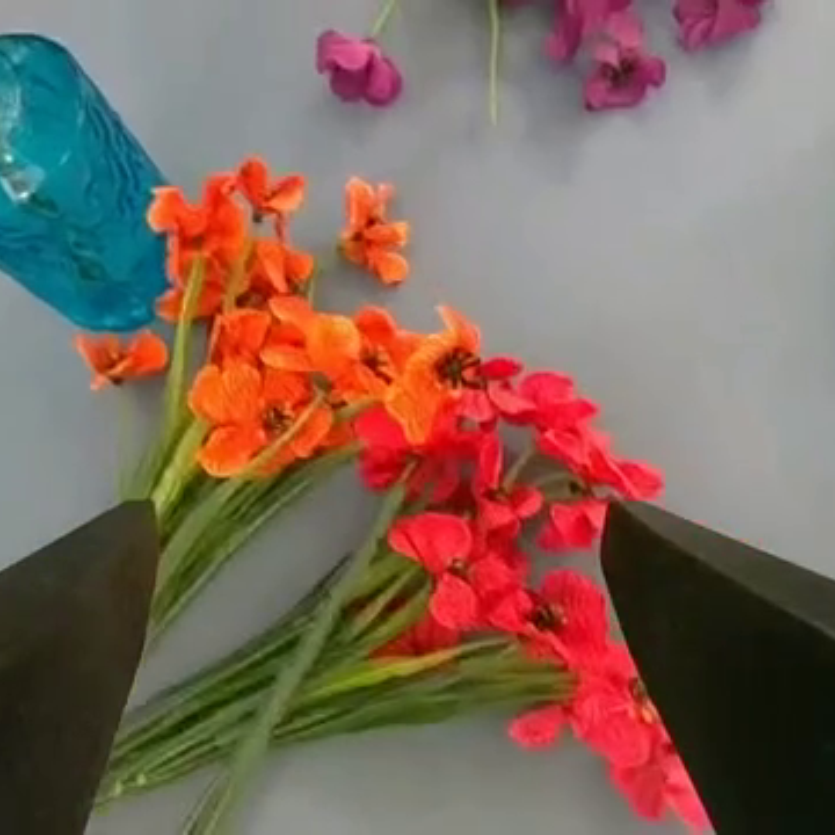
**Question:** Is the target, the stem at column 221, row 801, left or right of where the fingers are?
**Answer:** Left.

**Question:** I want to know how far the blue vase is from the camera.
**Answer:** 0.204m.

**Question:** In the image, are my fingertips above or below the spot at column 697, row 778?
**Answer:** Above.

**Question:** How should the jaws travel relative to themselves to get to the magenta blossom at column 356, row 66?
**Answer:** Left 0.002m, up 0.077m, forward 0.193m.

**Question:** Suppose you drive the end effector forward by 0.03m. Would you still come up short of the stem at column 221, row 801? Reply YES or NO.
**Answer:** YES.

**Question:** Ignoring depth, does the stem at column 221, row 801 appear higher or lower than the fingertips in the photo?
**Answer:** Lower.

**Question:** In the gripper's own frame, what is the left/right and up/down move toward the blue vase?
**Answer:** Left 0.094m, up 0.045m.

